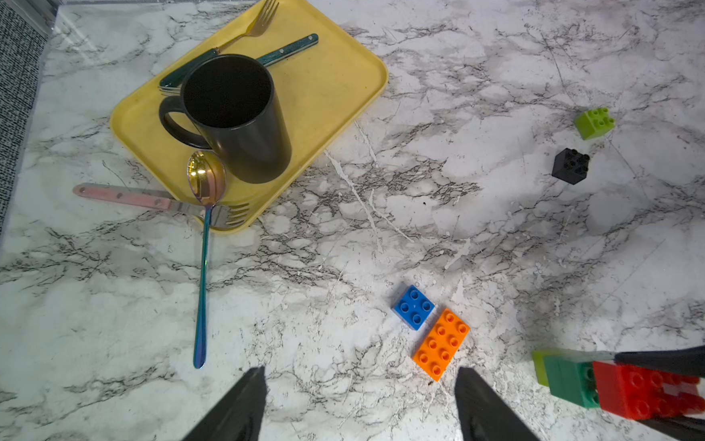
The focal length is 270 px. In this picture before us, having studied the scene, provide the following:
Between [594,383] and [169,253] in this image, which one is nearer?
[594,383]

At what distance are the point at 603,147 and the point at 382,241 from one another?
1.092ft

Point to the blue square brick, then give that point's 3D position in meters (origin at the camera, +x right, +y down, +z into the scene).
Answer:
[414, 307], at (0.063, 0.083, 0.271)

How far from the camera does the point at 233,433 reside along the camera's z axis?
71mm

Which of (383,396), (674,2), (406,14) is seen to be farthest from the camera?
(674,2)

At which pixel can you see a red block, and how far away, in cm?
[613, 383], 18.5 cm

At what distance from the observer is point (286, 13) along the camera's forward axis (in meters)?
0.389

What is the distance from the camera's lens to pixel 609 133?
0.371m

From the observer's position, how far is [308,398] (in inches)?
10.18

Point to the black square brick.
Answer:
[571,166]

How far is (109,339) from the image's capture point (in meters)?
0.265

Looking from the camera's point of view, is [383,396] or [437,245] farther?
[437,245]

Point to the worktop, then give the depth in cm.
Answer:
(504, 87), 38.1 cm

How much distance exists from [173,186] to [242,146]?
0.388ft

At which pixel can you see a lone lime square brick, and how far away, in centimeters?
[595,122], 35.0 centimeters

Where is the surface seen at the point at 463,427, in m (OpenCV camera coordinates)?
(0.036, 0.063, 0.085)

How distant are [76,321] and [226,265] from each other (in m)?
0.148

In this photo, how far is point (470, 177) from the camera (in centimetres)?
33.7

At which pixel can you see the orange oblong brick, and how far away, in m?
(442,344), 0.270 m

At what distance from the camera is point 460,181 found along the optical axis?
0.335 metres

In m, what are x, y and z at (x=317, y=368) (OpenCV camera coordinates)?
(-0.035, 0.140, 0.266)

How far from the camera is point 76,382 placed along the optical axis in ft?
0.830

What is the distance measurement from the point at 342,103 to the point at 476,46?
222 millimetres
